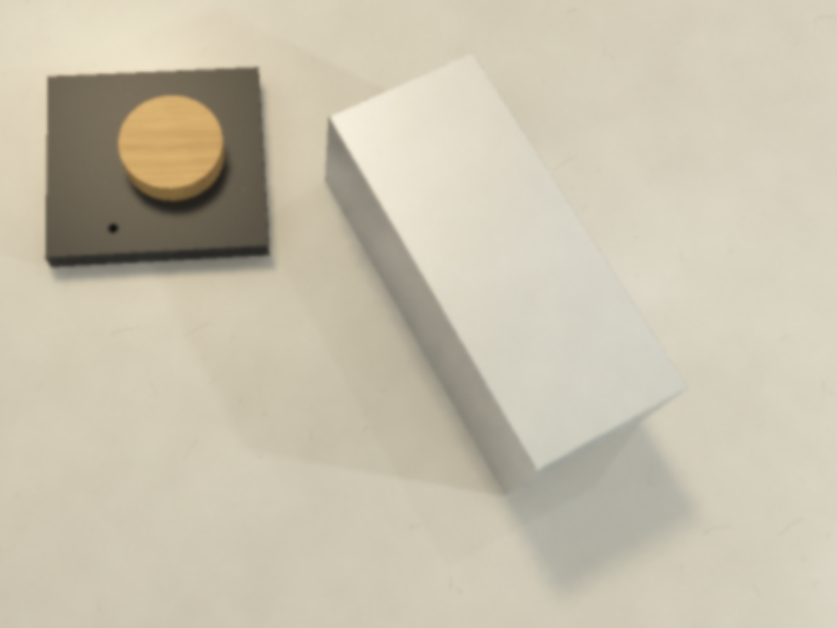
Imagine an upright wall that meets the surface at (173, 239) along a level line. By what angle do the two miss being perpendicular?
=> 0 deg
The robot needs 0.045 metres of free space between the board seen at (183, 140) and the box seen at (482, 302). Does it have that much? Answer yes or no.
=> no
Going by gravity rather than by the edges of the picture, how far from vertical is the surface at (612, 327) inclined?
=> 90 deg
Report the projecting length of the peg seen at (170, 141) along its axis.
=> 0.013 metres
